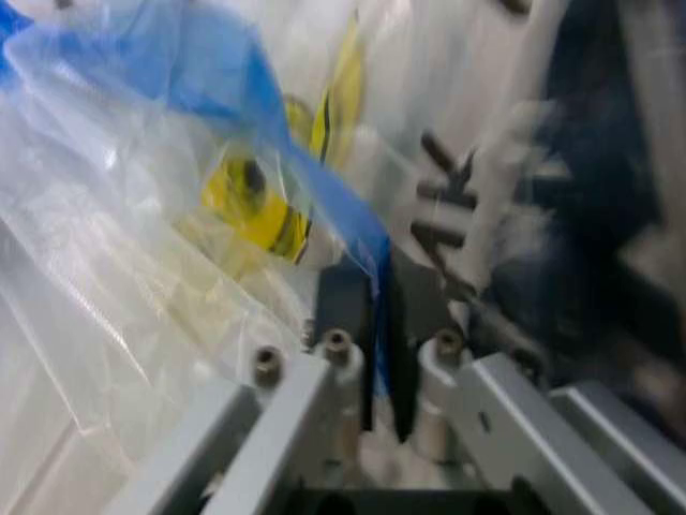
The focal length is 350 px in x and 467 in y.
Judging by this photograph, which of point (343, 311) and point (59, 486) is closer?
point (343, 311)

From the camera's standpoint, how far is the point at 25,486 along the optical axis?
14.5 cm

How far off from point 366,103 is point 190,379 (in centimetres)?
14.6

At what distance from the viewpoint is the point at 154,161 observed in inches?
5.95

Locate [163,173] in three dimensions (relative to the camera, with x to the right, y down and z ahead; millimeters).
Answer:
(-80, -28, 153)

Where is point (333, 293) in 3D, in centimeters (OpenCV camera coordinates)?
(-0.3, 0.8, 10.3)

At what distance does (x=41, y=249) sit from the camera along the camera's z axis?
14.4 centimetres

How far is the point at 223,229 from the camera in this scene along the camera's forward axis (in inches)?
6.57

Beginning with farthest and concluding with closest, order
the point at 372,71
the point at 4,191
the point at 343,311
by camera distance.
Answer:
the point at 372,71, the point at 4,191, the point at 343,311

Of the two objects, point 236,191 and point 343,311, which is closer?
point 343,311

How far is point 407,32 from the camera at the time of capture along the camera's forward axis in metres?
0.20

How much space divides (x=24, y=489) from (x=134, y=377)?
0.164ft

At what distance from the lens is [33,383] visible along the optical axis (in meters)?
0.14

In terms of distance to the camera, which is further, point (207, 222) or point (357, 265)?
point (207, 222)

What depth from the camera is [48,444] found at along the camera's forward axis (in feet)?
0.49

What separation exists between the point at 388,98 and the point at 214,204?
0.10m

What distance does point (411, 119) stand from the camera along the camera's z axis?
0.659 feet

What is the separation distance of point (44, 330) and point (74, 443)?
0.134 ft

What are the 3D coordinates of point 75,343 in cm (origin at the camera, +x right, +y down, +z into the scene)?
(-12.0, 2.8, 15.3)

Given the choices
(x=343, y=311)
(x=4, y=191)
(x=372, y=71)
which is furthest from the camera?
(x=372, y=71)

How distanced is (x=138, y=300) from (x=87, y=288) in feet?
0.07

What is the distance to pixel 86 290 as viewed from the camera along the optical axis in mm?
154

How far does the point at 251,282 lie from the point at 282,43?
0.297 feet
